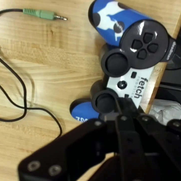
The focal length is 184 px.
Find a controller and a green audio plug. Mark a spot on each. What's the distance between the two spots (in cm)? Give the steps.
Controller: pixel (123, 84), depth ≈ 20.2 cm
Green audio plug: pixel (45, 15), depth ≈ 20.9 cm
Offset across the image ≈ 11.8 cm
Depth offset = 20.9 - 20.2 = 0.7 cm
Straight-line distance = sqrt(offset across the image^2 + depth offset^2) = sqrt(11.8^2 + 0.7^2) = 11.8 cm
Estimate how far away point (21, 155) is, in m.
0.32
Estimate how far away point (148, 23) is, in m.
0.17
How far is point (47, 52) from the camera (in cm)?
23.7
